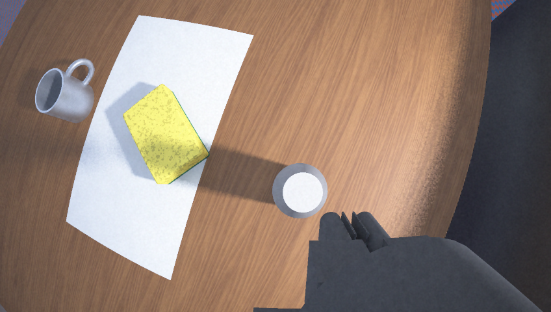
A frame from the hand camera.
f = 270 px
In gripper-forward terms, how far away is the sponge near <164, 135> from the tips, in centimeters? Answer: Only counting the approach direction, the sponge near <164, 135> is forward of the fingertip plane by 16.9 centimeters.
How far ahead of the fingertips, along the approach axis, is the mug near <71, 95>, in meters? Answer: Looking down the gripper's axis, the fingertips are behind the mug near <71, 95> by 0.168 meters.
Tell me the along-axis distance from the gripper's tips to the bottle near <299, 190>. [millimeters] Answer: The bottle near <299, 190> lies ahead of the gripper tips, along the gripper axis, by 48 millimeters.
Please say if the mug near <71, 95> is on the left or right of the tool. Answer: With respect to the fingers, the mug near <71, 95> is located on the left.
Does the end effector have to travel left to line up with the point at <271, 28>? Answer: yes
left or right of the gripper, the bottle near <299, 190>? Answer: The bottle near <299, 190> is positioned to the gripper's left.
